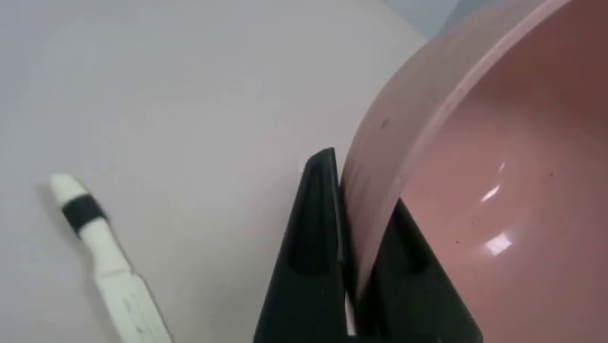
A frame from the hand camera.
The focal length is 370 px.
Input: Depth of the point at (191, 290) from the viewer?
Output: Depth: 279 millimetres.
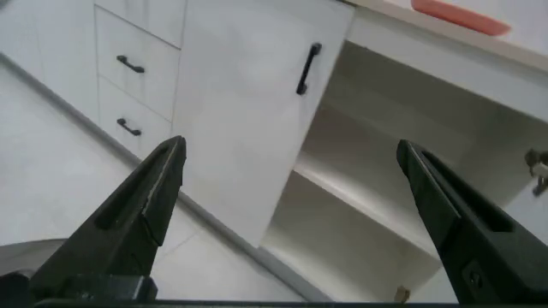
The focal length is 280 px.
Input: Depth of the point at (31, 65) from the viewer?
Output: Depth: 1242 millimetres.
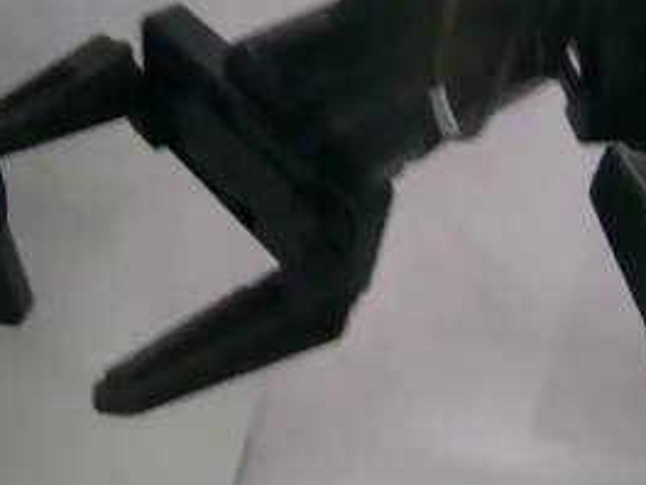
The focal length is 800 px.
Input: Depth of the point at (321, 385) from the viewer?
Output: Depth: 878 millimetres.
